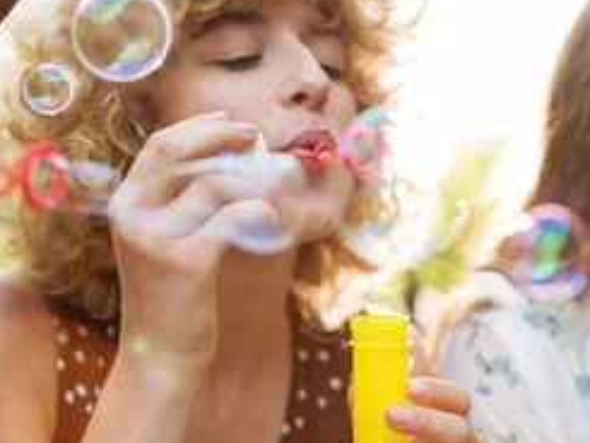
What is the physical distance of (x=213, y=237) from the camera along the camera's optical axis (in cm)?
154

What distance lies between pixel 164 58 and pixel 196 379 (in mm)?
552

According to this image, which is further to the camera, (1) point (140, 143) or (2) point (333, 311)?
(2) point (333, 311)

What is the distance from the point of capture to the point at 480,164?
22.3ft

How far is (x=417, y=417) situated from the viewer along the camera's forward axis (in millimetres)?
1511

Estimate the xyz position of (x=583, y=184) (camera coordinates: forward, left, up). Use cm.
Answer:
(210, -53, 7)

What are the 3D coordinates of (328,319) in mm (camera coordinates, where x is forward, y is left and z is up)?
(2285, -68, -194)

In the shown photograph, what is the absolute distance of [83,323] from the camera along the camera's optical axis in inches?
78.3

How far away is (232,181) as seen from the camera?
61.1 inches

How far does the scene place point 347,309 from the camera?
2327mm

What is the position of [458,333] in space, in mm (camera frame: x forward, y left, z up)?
(2086, -299, -205)

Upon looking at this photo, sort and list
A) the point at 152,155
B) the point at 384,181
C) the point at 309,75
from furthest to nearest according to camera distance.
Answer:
the point at 384,181 → the point at 309,75 → the point at 152,155

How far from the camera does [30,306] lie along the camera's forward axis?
1966 millimetres

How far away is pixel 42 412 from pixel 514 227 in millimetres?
924

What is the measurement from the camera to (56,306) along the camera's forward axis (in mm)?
1999

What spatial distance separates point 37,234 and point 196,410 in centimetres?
42

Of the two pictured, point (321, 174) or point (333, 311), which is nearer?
point (321, 174)

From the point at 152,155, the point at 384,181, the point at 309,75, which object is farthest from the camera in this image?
the point at 384,181

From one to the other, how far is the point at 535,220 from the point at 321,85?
541mm

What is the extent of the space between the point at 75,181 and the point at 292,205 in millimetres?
367

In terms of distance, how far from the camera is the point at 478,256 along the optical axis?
228 cm

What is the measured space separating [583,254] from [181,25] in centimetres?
83
